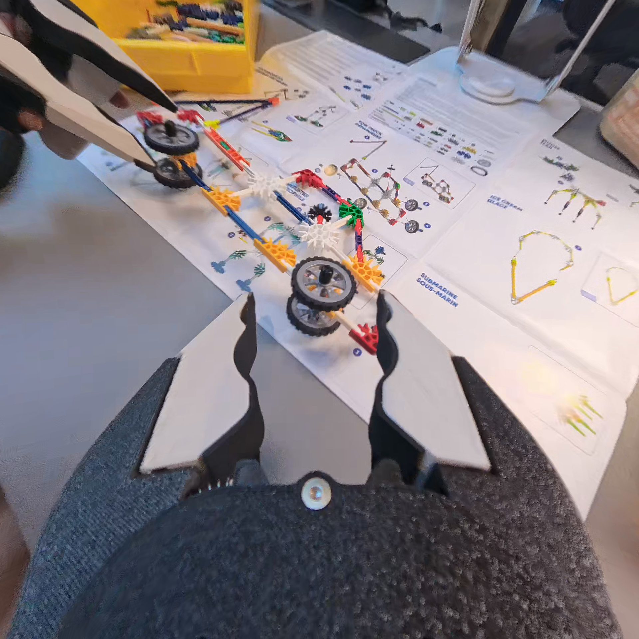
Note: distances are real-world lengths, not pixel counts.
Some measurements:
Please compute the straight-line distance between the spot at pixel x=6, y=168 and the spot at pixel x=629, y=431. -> ~58.7 cm.
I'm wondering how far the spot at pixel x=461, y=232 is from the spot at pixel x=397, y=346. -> ~23.0 cm.
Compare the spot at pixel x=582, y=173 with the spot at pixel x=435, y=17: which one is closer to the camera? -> The spot at pixel x=582, y=173.
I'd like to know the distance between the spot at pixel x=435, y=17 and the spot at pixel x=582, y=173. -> ~297.2 cm.
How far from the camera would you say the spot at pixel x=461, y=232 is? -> ~26.9 cm.
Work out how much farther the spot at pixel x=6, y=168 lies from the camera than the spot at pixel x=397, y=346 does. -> ~17.2 cm.
